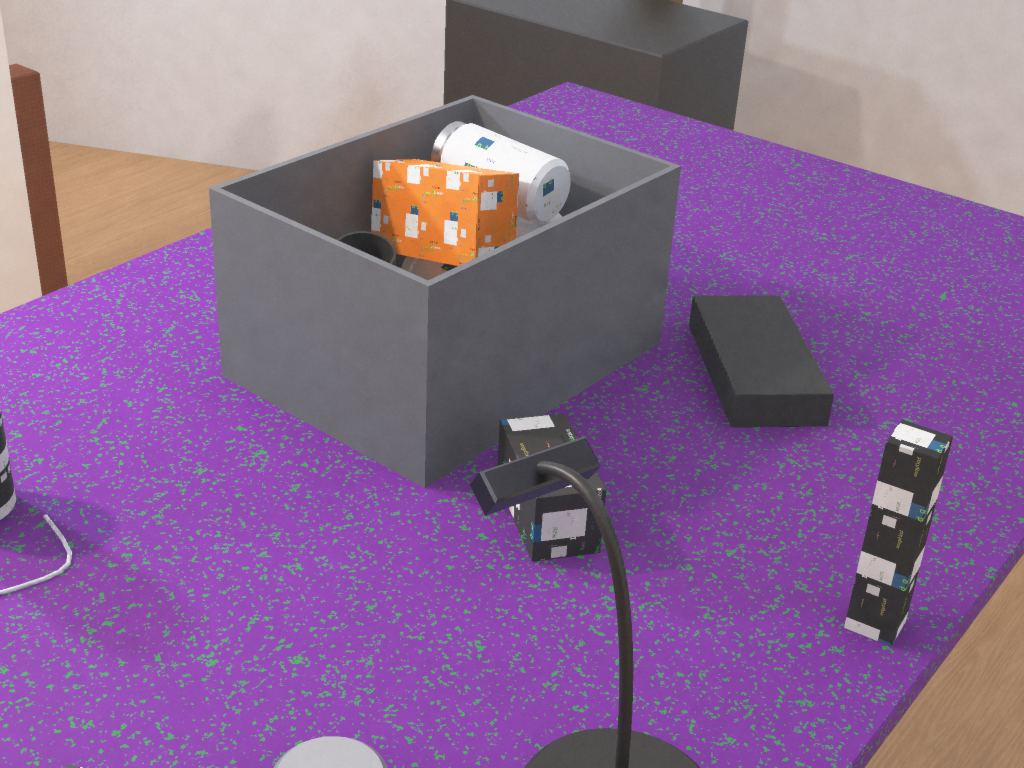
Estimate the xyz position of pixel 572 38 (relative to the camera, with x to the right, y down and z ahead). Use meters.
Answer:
(0.131, -0.746, 2.993)

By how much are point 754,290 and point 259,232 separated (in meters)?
0.669

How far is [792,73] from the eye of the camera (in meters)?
3.664

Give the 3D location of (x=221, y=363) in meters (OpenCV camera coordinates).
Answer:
(-0.313, -0.022, 1.495)

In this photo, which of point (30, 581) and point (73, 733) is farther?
point (30, 581)

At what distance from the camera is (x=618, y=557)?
3.000 ft

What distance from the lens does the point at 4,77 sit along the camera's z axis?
2.624 metres

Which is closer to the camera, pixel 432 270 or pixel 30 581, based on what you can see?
pixel 30 581

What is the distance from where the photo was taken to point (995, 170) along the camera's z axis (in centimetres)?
366.9

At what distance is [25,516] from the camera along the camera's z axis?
1.277 metres

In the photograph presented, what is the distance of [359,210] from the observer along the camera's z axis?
1.564m

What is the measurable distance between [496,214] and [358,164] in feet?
0.587

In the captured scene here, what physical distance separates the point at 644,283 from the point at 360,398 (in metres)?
0.364

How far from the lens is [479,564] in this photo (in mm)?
1248

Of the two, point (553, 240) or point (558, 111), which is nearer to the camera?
point (553, 240)

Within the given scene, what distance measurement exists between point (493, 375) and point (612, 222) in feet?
0.691

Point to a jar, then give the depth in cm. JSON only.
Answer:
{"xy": [508, 156], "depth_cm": 151.8}

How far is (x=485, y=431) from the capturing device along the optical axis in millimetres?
1391
